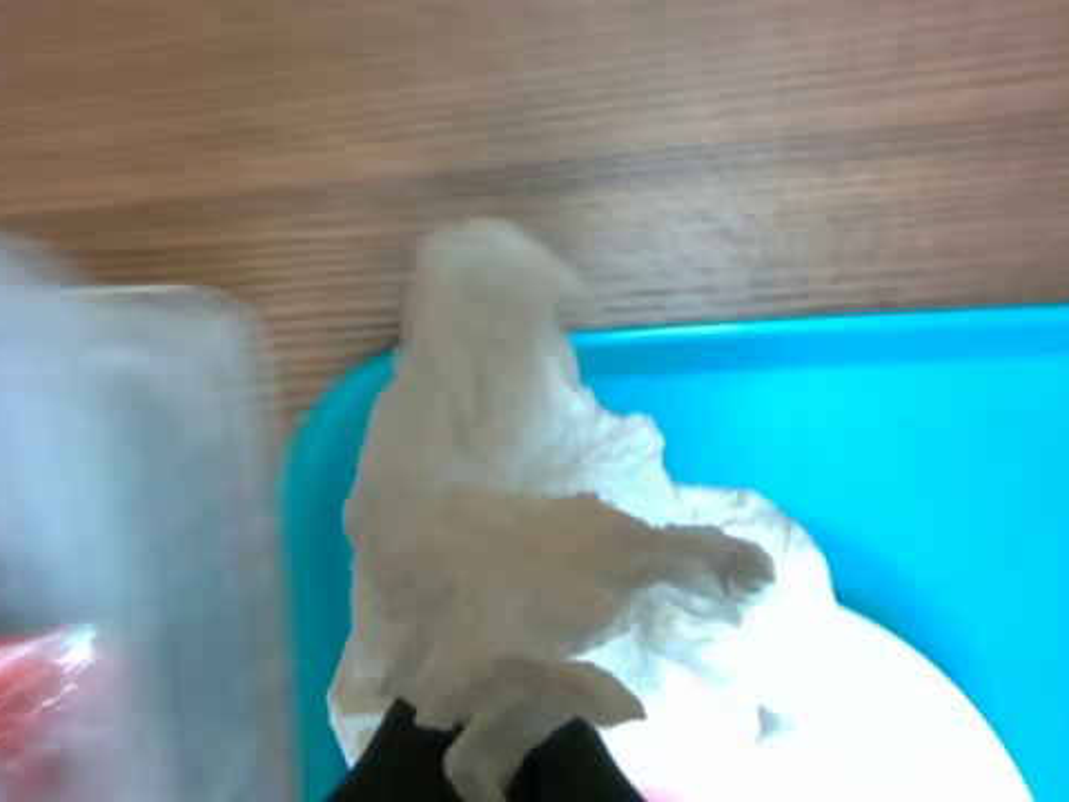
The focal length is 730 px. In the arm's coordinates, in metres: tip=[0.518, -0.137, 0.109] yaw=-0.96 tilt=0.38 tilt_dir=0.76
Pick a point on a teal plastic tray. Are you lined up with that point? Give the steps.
Teal plastic tray: pixel (1023, 448)
Where the gripper would land: (510, 492)
Offset right in the picture ≈ 0.137 m
Offset up in the picture ≈ 0.015 m
Picture right, in the arm's axes = (cos(yaw), sin(yaw)) = (cos(-0.96), sin(-0.96)) = (0.574, -0.819)
Picture up, in the arm's axes = (-sin(yaw), cos(yaw)) = (0.819, 0.574)
Move = offset right × picture right + offset up × picture up = 0.137 × (0.574, -0.819) + 0.015 × (0.819, 0.574) = (0.091, -0.104) m
Target = tip + move = (0.518, -0.137) + (0.091, -0.104) = (0.609, -0.241) m
Length of the move = √(0.091² + (-0.104)²) = 0.138 m
Lined up (within 0.02 m)? 0.138 ≥ 0.02, so no
